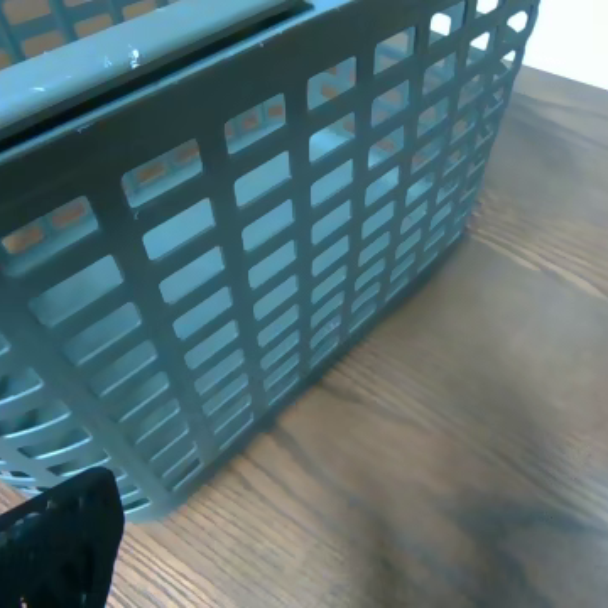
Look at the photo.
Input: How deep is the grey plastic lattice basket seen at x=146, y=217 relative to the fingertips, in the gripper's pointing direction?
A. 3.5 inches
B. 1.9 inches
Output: A
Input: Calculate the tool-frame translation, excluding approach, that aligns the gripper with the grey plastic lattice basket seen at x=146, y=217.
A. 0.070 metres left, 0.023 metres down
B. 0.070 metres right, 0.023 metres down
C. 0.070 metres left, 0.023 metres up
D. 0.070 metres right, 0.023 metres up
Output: C
